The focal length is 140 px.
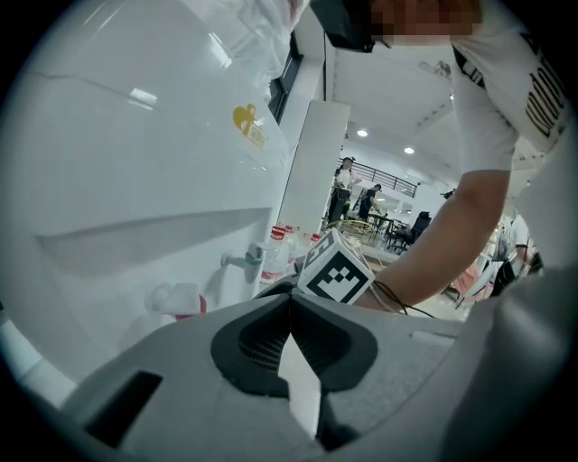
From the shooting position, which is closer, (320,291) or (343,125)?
(320,291)

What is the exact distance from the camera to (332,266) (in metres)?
0.13

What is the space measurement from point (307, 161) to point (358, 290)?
137.8 cm

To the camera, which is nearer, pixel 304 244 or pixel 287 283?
pixel 287 283

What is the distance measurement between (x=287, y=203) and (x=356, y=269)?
129.1cm

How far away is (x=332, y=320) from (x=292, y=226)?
1343 mm

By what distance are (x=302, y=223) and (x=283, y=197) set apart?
13.30 inches

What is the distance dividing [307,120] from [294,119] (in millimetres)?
132

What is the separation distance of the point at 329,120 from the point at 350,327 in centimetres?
166.0

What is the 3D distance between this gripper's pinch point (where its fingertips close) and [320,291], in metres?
0.03

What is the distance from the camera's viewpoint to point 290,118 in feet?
3.95

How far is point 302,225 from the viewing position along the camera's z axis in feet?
4.55

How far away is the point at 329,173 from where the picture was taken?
126.9 centimetres

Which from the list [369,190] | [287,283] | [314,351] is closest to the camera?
[314,351]

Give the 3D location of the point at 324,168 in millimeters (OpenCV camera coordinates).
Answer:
(358, -606, 1266)

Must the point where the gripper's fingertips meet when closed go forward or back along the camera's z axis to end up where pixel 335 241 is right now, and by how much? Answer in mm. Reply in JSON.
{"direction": "forward", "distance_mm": 23}

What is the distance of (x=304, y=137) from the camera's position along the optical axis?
1237 millimetres

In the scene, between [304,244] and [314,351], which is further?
[304,244]

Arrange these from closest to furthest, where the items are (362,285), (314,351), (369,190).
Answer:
(314,351), (362,285), (369,190)

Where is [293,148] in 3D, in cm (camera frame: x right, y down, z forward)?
(5.4, -81.4, 125.5)

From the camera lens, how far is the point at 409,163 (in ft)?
10.42

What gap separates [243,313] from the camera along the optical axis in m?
0.07

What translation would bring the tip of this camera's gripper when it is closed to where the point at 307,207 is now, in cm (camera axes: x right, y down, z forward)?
(18.2, -27.5, 124.4)

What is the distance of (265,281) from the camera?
967mm

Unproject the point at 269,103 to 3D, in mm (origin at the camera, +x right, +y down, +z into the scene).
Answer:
(-196, -1301, 1103)

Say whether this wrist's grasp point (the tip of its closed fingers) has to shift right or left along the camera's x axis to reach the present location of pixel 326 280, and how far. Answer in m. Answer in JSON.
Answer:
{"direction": "right", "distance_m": 0.030}

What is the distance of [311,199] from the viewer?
1.34 meters
